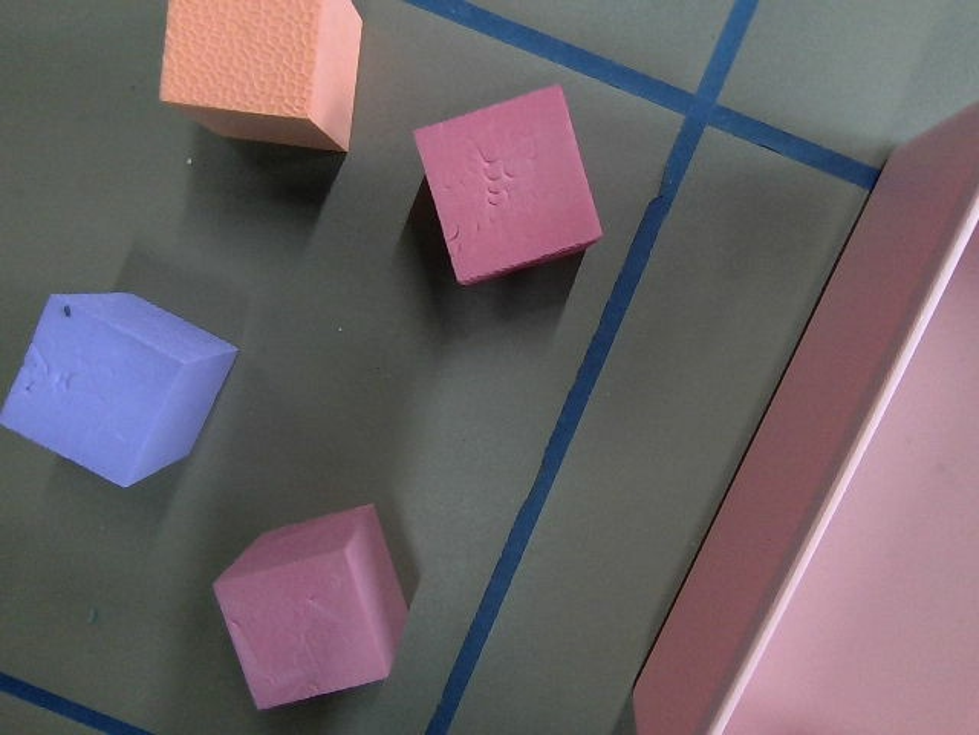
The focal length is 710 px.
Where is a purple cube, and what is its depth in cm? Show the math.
Location: (117, 386)
Opposite edges: (32, 342), (200, 426)
Size in the image = sqrt((200 - 32)^2 + (426 - 342)^2) = 188 px
Actual size ≈ 7.8 cm
Depth = focal length * actual size / size in the image = 710 * 7.8 / 188 = 29.5 cm
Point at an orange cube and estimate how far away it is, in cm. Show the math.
Location: (260, 69)
Opposite edges: (165, 57), (355, 76)
Size in the image = sqrt((355 - 165)^2 + (76 - 57)^2) = 191 px
Actual size ≈ 8.0 cm
Depth = focal length * actual size / size in the image = 710 * 8.0 / 191 = 29.7 cm
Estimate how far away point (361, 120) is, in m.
0.329
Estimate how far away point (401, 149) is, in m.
0.330
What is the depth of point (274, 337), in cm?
34.1
